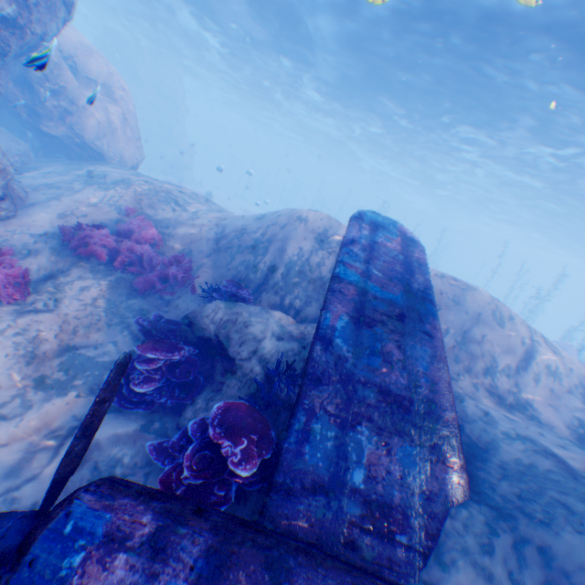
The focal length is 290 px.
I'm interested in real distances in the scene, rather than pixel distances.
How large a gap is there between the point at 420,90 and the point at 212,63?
22.9m

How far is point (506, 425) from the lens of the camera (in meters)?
4.94

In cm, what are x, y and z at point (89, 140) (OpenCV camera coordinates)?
(-914, -684, 1314)

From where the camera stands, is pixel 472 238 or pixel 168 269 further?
pixel 472 238

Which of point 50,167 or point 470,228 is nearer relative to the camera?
point 50,167

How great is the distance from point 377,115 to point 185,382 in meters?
27.7

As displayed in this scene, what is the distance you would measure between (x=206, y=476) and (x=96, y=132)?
15.8 m

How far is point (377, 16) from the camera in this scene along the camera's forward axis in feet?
45.7

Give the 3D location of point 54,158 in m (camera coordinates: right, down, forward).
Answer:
(-11.47, -6.45, 14.09)

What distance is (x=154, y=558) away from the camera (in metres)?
2.10

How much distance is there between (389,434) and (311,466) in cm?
121

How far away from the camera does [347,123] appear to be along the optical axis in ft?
100

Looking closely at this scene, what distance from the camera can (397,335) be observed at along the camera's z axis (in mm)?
4926

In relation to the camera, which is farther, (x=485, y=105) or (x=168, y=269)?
(x=485, y=105)

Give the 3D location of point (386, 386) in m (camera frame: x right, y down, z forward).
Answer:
(1.40, 1.40, 4.38)

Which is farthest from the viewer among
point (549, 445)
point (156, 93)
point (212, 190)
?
point (212, 190)

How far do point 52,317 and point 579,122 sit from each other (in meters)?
23.6

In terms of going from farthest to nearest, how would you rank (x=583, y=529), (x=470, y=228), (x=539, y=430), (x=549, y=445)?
(x=470, y=228) → (x=539, y=430) → (x=549, y=445) → (x=583, y=529)

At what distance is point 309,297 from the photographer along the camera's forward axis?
782 cm

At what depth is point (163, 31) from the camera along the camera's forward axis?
27.4 m

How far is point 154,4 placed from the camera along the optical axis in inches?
891

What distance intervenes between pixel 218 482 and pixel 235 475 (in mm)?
298

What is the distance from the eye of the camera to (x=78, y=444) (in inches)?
109
